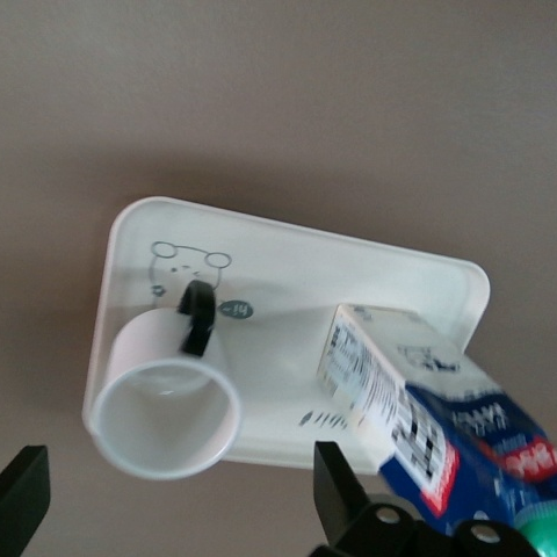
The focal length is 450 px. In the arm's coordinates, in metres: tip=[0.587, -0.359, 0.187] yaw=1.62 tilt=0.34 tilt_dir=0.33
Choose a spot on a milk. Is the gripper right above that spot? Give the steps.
Milk: pixel (440, 417)
Spot straight below the gripper: (173, 265)
Offset right in the picture ≈ 0.144 m
Offset up in the picture ≈ -0.049 m
Picture right, in the arm's axes = (cos(yaw), sin(yaw)) = (cos(1.62), sin(1.62)) = (-0.049, 0.999)
Picture up, in the arm's axes = (-sin(yaw), cos(yaw)) = (-0.999, -0.049)
Move = offset right × picture right + offset up × picture up = 0.144 × (-0.049, 0.999) + (-0.049) × (-0.999, -0.049) = (0.042, 0.146) m
New position = tip + move = (0.587, -0.359) + (0.042, 0.146) = (0.629, -0.213) m
Length of the move = √(0.042² + 0.146²) = 0.152 m
Lined up (within 0.02 m)? 0.152 ≥ 0.02, so no
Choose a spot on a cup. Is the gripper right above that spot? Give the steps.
Cup: pixel (165, 412)
Spot straight below the gripper: (173, 265)
Offset right in the picture ≈ -0.014 m
Offset up in the picture ≈ -0.118 m
Picture right, in the arm's axes = (cos(yaw), sin(yaw)) = (cos(1.62), sin(1.62)) = (-0.049, 0.999)
Picture up, in the arm's axes = (-sin(yaw), cos(yaw)) = (-0.999, -0.049)
Move = offset right × picture right + offset up × picture up = -0.014 × (-0.049, 0.999) + (-0.118) × (-0.999, -0.049) = (0.119, -0.008) m
New position = tip + move = (0.587, -0.359) + (0.119, -0.008) = (0.706, -0.367) m
Length of the move = √(0.119² + (-0.008)²) = 0.119 m
Lined up (within 0.02 m)? 0.119 ≥ 0.02, so no
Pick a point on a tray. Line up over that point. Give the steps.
Tray: pixel (289, 261)
Spot straight below the gripper: (173, 265)
Offset right in the picture ≈ 0.089 m
Offset up in the picture ≈ -0.002 m
Picture right, in the arm's axes = (cos(yaw), sin(yaw)) = (cos(1.62), sin(1.62)) = (-0.049, 0.999)
Picture up, in the arm's axes = (-sin(yaw), cos(yaw)) = (-0.999, -0.049)
Move = offset right × picture right + offset up × picture up = 0.089 × (-0.049, 0.999) + (-0.002) × (-0.999, -0.049) = (-0.002, 0.089) m
New position = tip + move = (0.587, -0.359) + (-0.002, 0.089) = (0.585, -0.270) m
Length of the move = √((-0.002)² + 0.089²) = 0.089 m
Lined up before the move (within 0.02 m)? 0.089 ≥ 0.02, so no
